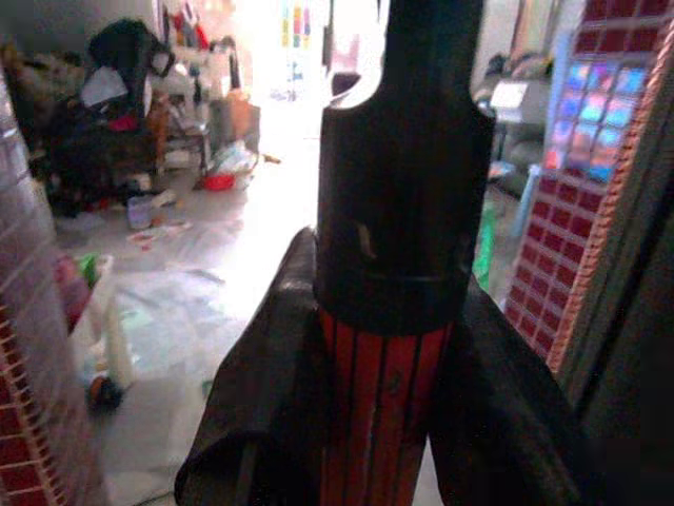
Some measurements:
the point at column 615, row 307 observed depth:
31.1 inches.
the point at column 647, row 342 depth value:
31.5 inches.
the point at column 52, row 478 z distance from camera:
22.4 inches.
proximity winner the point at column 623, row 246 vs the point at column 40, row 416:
The point at column 40, row 416.
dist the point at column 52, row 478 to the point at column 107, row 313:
25.0 inches.
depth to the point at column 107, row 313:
44.9 inches.
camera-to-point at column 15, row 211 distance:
20.6 inches.
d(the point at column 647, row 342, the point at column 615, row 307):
3.7 inches.
